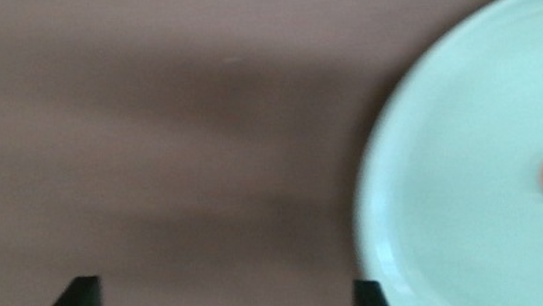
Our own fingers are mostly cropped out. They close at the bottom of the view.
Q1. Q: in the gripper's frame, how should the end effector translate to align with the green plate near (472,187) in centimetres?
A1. right: 10.5 / up: 1.3

